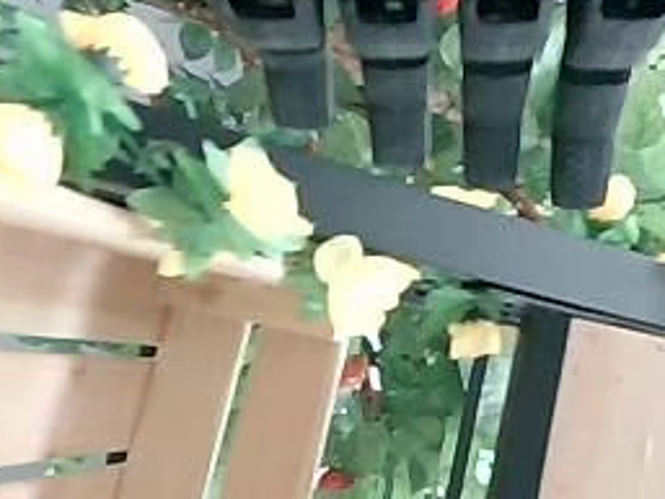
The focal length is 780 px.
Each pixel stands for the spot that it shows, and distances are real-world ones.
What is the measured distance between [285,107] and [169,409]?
43.0 cm

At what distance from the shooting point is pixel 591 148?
0.496 feet

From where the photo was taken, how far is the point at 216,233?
0.950 ft

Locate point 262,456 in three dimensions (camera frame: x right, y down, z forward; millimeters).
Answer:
(-44, 138, 532)

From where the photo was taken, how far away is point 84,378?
495 millimetres

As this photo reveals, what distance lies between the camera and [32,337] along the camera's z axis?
449mm

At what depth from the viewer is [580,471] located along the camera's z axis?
31.3 centimetres

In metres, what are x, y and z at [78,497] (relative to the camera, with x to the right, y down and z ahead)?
(-0.153, 0.153, 0.509)

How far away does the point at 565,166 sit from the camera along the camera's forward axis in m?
0.16

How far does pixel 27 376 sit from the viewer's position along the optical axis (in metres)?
0.45

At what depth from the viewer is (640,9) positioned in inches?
4.15

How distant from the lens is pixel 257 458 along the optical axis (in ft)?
1.75

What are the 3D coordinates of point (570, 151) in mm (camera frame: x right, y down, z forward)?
(49, -20, 154)
